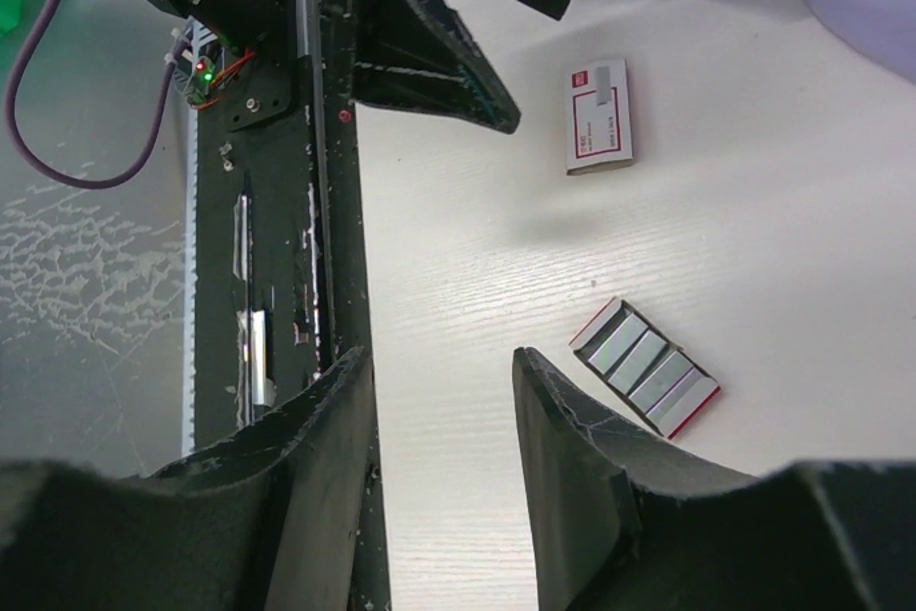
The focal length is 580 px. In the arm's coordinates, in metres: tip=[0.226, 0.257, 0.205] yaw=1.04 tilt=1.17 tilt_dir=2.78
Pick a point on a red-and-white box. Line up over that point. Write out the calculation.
Red-and-white box: at (598, 130)
Going straight down, the gripper lands at: (576, 402)
Offset right in the image ~ 0.024 m
Offset up in the image ~ 0.165 m
Image right, in the arm's axes = (cos(yaw), sin(yaw)) = (cos(1.04), sin(1.04)) = (0.506, 0.862)
Image up, in the arm's axes = (-sin(yaw), cos(yaw)) = (-0.862, 0.506)
Move = offset right * image right + offset up * image up = 0.024 * (0.506, 0.862) + 0.165 * (-0.862, 0.506) = (-0.130, 0.104) m
Goal = tip + move = (0.226, 0.257) + (-0.130, 0.104) = (0.096, 0.361) m
Distance to move = sqrt((-0.130)**2 + 0.104**2) = 0.166 m
Lined up to begin with (within 0.02 m)? 0.166 >= 0.02, so no
